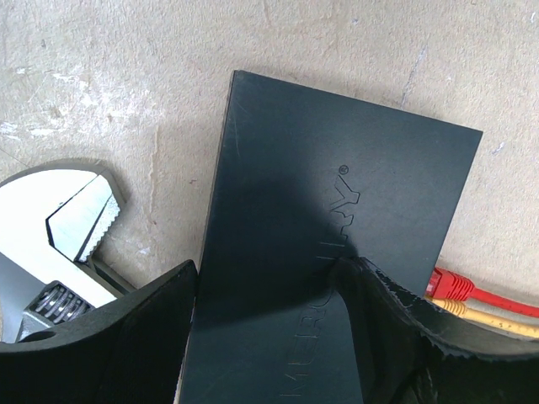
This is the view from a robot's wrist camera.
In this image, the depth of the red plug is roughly 0.175m.
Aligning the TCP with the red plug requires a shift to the right.
